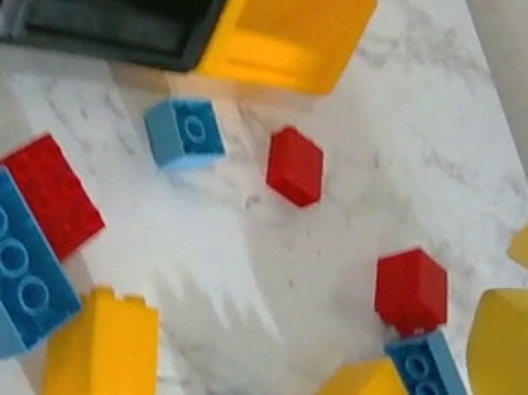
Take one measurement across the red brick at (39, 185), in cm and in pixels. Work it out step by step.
Physical size ≈ 4.8 cm
Edges: (11, 152), (87, 243)
Apparent size = √((87 − 11)² + (243 − 152)²) = 119 px
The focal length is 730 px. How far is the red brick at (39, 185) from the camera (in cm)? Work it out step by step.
Depth = focal length × physical size / apparent size = 730 × 4.8 / 119 = 29.4 cm
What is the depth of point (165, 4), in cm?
37.6
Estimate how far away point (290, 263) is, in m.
0.410
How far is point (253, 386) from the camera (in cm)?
35.4
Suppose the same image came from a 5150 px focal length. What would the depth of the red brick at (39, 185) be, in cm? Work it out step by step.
Depth = focal length × physical size / apparent size = 5150 × 4.8 / 119 = 207.7 cm
